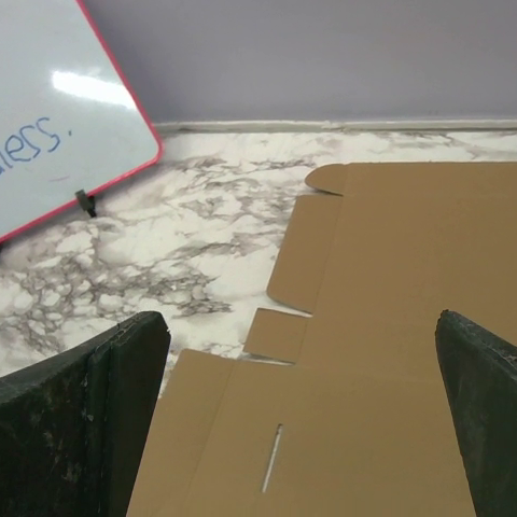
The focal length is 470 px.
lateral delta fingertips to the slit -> Left 3.5 cm.
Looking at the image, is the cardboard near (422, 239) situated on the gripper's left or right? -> Right.
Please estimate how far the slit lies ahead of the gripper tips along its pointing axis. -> 4.6 cm.
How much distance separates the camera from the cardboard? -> 54.1 cm.
